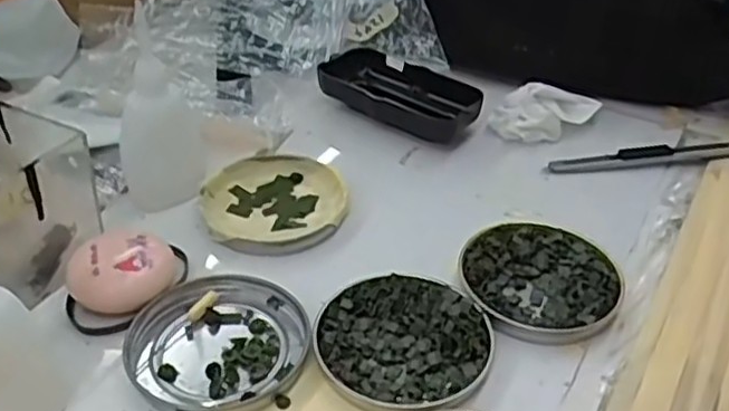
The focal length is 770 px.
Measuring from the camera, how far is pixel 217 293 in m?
0.372

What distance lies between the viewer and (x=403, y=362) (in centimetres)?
34.2

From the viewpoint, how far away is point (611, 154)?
477 mm

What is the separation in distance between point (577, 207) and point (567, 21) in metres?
0.155

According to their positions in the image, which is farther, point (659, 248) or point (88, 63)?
point (88, 63)

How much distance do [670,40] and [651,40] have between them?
12mm

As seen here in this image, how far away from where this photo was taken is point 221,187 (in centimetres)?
44.0

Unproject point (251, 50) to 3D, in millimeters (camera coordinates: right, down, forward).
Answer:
(-79, -108, 537)

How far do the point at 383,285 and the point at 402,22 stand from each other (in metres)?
0.271

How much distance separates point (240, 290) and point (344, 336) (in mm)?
61

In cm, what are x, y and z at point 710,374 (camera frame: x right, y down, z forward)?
(15.2, 7.4, 33.5)

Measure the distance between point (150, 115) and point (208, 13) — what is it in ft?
0.545

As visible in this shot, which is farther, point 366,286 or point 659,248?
point 659,248

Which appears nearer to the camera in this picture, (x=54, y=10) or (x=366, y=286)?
(x=366, y=286)

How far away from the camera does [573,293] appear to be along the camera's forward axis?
0.370 meters

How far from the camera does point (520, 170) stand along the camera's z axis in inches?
18.55

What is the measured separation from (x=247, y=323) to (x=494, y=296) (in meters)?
0.119

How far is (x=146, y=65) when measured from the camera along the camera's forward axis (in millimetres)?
393

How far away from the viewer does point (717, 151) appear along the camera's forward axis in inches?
18.78

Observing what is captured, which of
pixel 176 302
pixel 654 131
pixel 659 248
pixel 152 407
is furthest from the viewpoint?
pixel 654 131

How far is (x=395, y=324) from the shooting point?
356mm

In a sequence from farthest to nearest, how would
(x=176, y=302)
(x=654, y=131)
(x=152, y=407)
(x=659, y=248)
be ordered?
(x=654, y=131), (x=659, y=248), (x=176, y=302), (x=152, y=407)

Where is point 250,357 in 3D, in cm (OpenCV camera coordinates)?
(-5.1, 6.8, 34.1)
